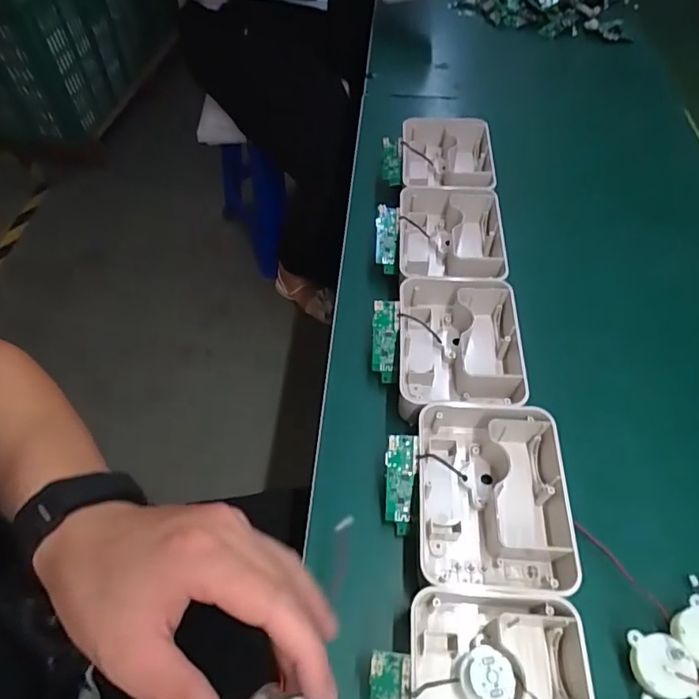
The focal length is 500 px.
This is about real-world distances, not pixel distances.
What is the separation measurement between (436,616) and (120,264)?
1649mm

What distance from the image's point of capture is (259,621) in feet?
0.684

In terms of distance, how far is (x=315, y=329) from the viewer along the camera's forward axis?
4.666ft

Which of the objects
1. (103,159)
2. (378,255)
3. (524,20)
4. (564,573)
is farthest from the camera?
(103,159)

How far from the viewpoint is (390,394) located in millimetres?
427

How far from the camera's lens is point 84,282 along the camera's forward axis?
1.681 m

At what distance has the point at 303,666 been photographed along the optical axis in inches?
8.04

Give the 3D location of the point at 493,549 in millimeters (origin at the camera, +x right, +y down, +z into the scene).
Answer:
(100, 139, 348)

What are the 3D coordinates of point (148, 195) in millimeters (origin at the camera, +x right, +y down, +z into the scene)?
(-685, -523, 1700)

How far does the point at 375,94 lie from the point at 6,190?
5.284 feet

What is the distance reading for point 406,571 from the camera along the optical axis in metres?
0.349

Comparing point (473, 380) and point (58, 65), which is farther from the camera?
point (58, 65)

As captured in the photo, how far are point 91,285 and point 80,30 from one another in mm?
764

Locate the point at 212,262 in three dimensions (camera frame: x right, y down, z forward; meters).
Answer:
(-0.452, -0.288, 1.646)

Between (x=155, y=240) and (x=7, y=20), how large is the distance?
0.672m

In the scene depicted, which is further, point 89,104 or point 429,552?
point 89,104

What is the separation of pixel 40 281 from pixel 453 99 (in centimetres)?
151.3

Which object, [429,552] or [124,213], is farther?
[124,213]

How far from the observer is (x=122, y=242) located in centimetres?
168.1

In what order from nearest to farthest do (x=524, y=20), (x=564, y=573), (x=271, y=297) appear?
(x=564, y=573) → (x=524, y=20) → (x=271, y=297)

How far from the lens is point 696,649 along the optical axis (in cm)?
29.7

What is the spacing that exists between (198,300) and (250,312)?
218mm

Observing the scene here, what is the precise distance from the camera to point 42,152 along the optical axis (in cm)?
160.6
